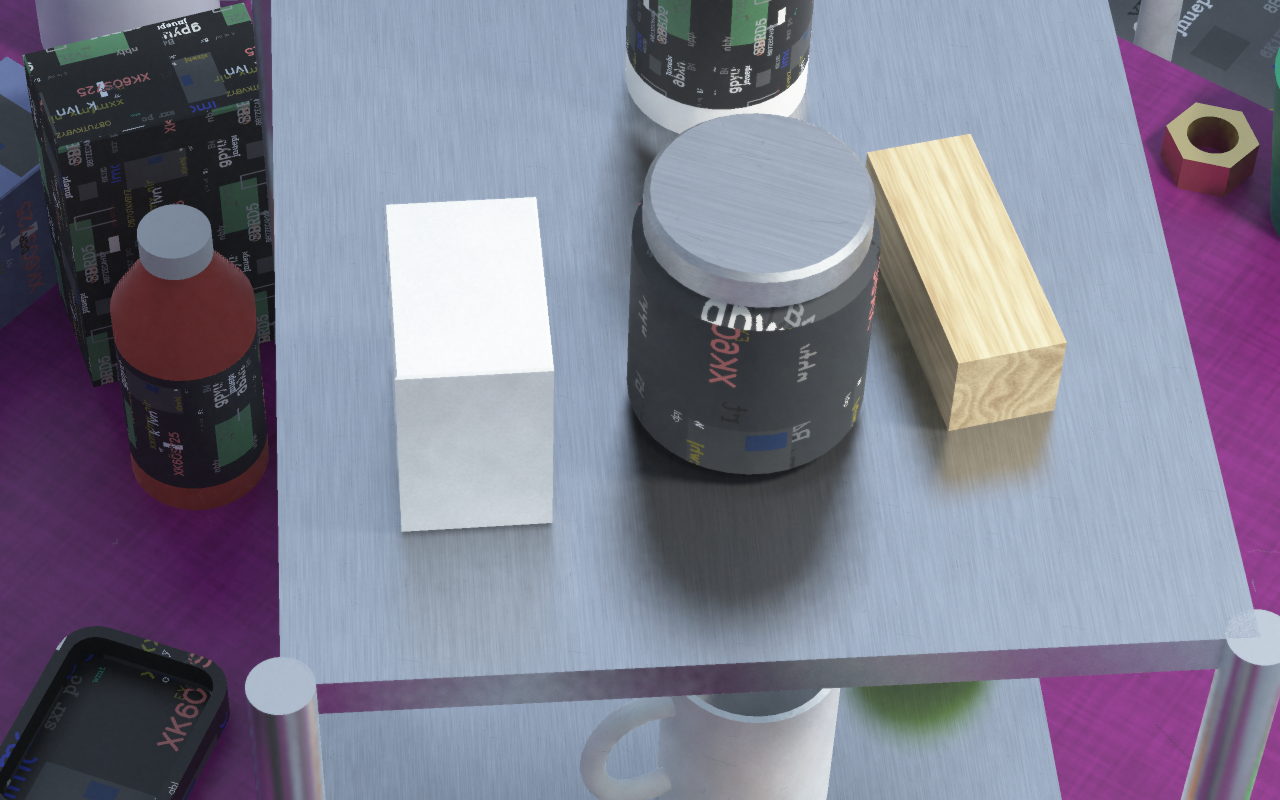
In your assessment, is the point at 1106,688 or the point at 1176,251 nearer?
the point at 1106,688

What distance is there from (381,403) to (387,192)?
93 mm

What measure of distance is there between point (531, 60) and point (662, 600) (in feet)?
0.780

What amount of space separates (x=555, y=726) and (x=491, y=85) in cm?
31.9

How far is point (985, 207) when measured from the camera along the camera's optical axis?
3.636ft

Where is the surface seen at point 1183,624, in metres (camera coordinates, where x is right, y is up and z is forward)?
(0.166, -0.069, 1.044)

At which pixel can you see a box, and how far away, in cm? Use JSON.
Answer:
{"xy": [148, 154], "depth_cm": 142.4}

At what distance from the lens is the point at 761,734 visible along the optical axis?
50.76 inches

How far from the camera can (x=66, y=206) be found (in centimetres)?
143.0

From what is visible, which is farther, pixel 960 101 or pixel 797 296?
pixel 960 101

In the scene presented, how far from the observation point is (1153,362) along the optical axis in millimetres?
1111

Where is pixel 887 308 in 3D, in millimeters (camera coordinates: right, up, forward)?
(81, 30, 1124)

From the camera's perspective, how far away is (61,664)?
1.402m

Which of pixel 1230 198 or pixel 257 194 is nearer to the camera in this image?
pixel 257 194

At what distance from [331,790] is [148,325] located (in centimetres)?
20.5

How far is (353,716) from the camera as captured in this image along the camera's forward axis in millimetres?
1392

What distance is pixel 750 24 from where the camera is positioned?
113.0cm

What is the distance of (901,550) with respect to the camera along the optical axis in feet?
3.476
